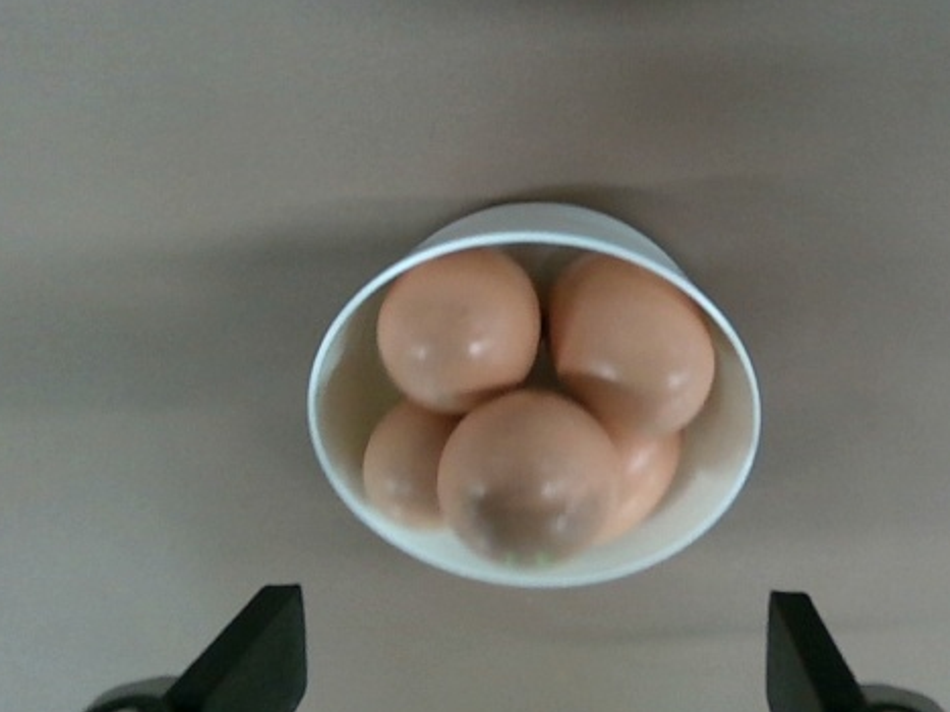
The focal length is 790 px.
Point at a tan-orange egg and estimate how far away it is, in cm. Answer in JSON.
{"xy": [627, 336], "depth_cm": 19.8}
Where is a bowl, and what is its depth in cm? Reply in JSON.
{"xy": [542, 234], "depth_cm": 18.6}
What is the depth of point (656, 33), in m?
0.205
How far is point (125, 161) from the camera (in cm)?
22.0
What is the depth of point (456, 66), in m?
0.208
